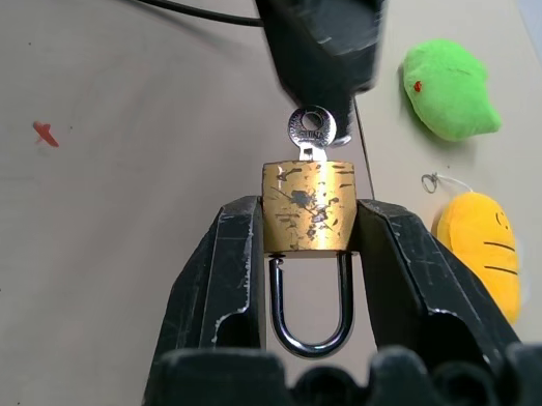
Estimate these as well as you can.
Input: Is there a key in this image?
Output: yes
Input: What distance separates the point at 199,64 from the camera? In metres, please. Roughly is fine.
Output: 0.26
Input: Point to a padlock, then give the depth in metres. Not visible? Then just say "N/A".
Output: 309,206, 0.10 m
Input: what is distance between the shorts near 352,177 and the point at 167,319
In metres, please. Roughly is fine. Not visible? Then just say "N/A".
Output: N/A
